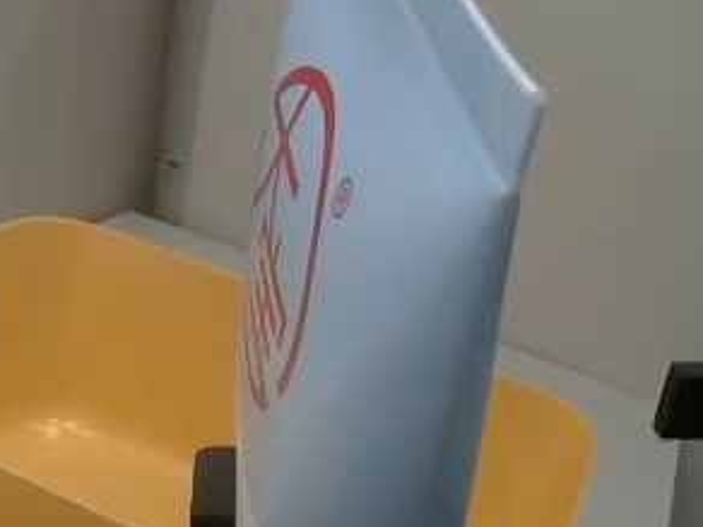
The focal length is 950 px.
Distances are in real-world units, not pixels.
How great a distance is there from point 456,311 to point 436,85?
23 millimetres

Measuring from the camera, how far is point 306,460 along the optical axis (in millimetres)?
118

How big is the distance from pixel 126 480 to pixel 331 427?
0.379m

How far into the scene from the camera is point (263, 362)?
0.132 m

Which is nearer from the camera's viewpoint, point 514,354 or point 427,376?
point 427,376

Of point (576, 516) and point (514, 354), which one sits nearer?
point (576, 516)

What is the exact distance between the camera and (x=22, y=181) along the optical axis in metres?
0.668

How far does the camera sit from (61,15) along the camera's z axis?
638 mm

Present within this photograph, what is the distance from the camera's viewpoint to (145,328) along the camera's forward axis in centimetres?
45.7

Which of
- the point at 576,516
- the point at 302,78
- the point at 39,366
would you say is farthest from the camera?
the point at 39,366

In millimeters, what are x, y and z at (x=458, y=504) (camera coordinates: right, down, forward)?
(13, 30, 116)

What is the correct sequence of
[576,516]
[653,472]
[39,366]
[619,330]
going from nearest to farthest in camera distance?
[576,516] → [39,366] → [653,472] → [619,330]

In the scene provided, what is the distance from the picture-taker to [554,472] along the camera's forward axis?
1.328 feet

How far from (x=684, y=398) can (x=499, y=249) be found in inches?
5.78

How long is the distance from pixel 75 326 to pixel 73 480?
0.077 metres

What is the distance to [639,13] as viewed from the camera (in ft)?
2.085

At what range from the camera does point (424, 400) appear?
0.105 metres

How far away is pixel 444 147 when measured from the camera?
9.5 centimetres

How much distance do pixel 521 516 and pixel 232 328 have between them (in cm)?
15.7

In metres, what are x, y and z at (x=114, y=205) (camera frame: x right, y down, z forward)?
(-0.197, -0.047, 0.785)

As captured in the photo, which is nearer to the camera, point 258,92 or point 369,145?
point 369,145

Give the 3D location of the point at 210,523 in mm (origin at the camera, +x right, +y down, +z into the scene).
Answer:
(-24, 44, 154)

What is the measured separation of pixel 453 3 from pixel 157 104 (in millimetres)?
721
